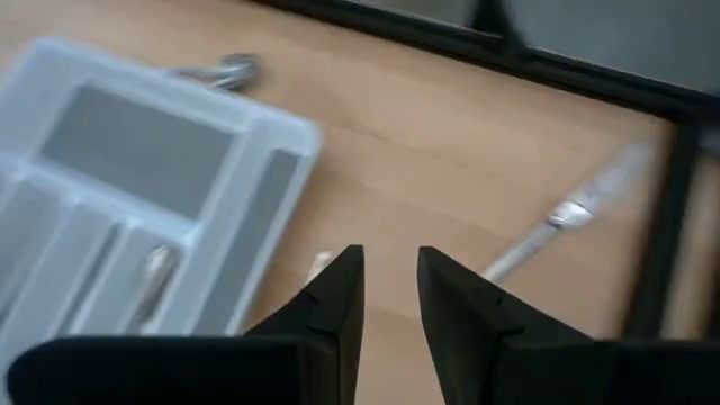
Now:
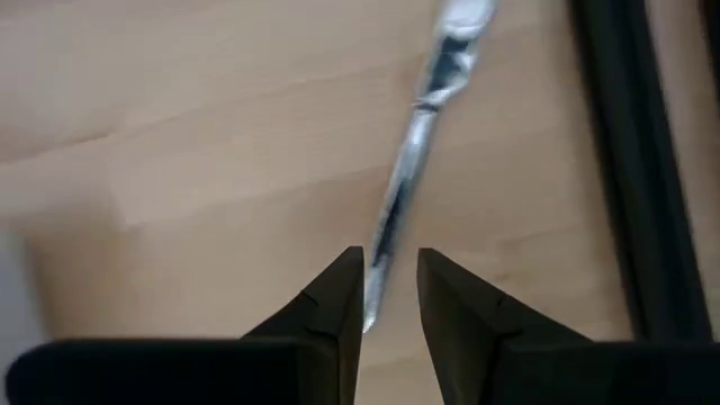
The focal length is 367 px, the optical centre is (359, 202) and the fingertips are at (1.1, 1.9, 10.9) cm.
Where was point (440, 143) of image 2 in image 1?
[549, 249]
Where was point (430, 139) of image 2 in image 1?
[545, 243]
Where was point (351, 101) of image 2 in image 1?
[514, 198]
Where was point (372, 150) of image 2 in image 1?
[511, 230]
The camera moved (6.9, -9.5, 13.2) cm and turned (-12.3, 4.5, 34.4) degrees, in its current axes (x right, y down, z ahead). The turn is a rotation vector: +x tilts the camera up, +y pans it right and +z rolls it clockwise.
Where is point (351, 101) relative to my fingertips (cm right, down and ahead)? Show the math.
In image 1: (514, 198)
Lens distortion: small
With the camera's turn undone = (514, 198) rotated by (12.3, -4.5, -34.4) degrees = (436, 42)
Parallax in x = 436 − 351 = 85 px
Pixels from centre = 436 − 359 = 77 px
Depth = (focal length × move right − pixels from centre × move ahead) ÷ parallax = (367 × 6.9 − 77 × 13.2) ÷ 85 = (2532.3 − 1016.4) ÷ 85 = 1515.9 ÷ 85 = 17.8 cm
Right of the camera = (x − centre x) × depth ÷ focal length = (351 − 359) × 17.8 ÷ 367 = -0.4 cm
Down from the camera = (y − centre y) × depth ÷ focal length = (101 − 202) × 17.8 ÷ 367 = -4.9 cm
From the fingertips = (right, down, depth) − fingertips = (-0.4, -4.9, 17.8) − (1.1, 1.9, 10.9) = (-1.5, -6.8, 6.9) cm
Would closing now pinch that exact spot? no
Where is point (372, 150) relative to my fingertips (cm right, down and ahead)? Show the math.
In image 1: (511, 230)
Lens distortion: small
With the camera's turn undone = (511, 230) rotated by (12.3, -4.5, -34.4) degrees = (450, 73)
Parallax in x = 450 − 372 = 78 px
Pixels from centre = 450 − 359 = 91 px
Depth = (focal length × move right − pixels from centre × move ahead) ÷ parallax = (367 × 6.9 − 91 × 13.2) ÷ 78 = (2532.3 − 1201.2) ÷ 78 = 1331.1 ÷ 78 = 17.1 cm
Right of the camera = (x − centre x) × depth ÷ focal length = (372 − 359) × 17.1 ÷ 367 = 0.6 cm
Down from the camera = (y − centre y) × depth ÷ focal length = (150 − 202) × 17.1 ÷ 367 = -2.4 cm
From the fingertips = (right, down, depth) − fingertips = (0.6, -2.4, 17.1) − (1.1, 1.9, 10.9) = (-0.5, -4.3, 6.2) cm
Would closing now pinch that exact spot? no
